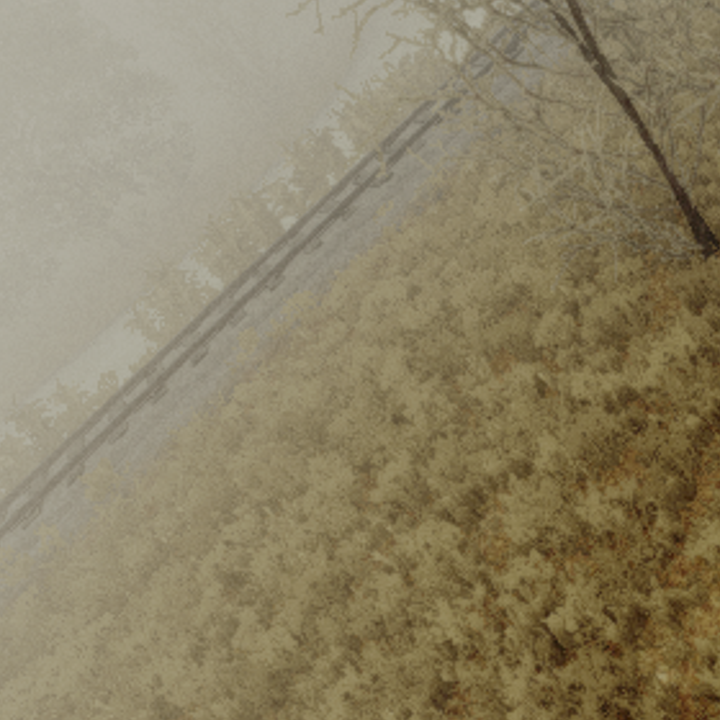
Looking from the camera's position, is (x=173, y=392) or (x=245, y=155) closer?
(x=173, y=392)

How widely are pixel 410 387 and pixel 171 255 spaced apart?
22.3m

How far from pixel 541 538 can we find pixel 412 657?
54.5 inches

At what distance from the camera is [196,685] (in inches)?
343

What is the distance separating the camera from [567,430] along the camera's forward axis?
7477 mm

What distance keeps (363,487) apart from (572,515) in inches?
144

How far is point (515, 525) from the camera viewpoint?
22.8ft

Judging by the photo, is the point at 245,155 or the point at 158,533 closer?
the point at 158,533

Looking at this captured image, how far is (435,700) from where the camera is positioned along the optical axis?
6.82 m

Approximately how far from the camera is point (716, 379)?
6637 mm

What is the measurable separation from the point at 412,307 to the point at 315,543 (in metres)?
3.95

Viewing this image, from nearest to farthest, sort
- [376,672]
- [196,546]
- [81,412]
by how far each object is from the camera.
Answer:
[376,672]
[196,546]
[81,412]

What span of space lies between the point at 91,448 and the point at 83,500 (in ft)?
4.17

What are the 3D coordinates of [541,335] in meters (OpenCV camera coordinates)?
(1.97, -0.29, 8.71)

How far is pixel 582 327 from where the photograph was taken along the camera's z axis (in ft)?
28.0

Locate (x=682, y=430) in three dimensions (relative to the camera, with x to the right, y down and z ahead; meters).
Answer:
(2.61, 0.55, 6.52)

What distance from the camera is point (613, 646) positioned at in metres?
6.08

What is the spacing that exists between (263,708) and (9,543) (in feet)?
30.1

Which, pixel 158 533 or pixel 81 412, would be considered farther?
pixel 81 412

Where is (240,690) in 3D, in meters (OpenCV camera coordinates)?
(-1.05, 2.99, 8.46)

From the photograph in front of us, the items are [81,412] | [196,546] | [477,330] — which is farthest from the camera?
[81,412]

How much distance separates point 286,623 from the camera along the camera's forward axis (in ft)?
28.5

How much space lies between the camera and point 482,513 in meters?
8.08
